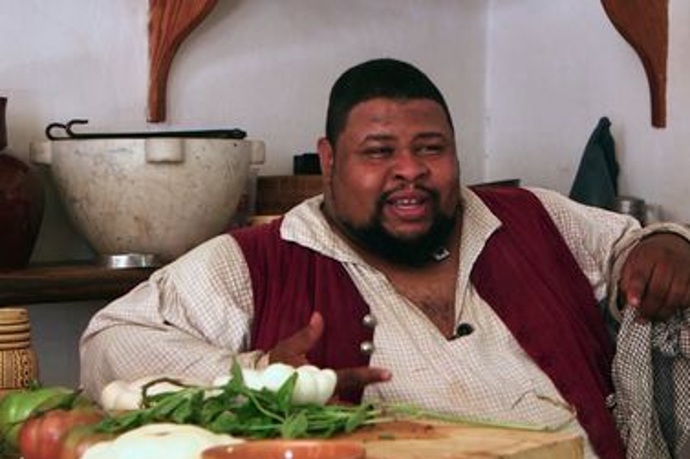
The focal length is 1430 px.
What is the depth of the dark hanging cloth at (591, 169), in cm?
397.9
